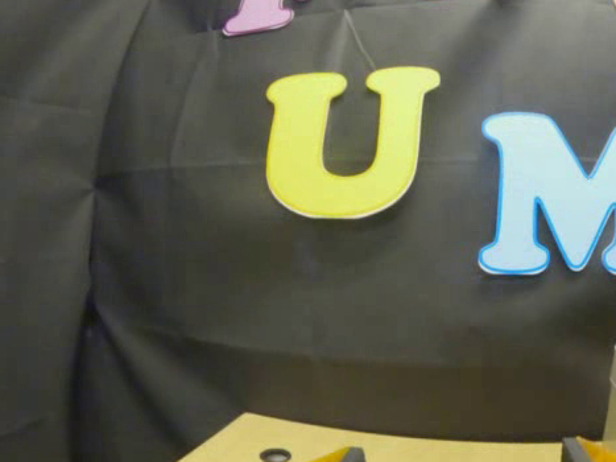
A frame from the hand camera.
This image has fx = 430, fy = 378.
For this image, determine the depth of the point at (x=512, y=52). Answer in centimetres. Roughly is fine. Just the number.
71
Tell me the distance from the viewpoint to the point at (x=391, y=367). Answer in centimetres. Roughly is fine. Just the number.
77
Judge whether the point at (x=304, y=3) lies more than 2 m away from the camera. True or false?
False.
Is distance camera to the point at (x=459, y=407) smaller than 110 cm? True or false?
True.
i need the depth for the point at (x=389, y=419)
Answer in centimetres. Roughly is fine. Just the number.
77
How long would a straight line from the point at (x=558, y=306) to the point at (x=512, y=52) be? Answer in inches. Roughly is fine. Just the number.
23
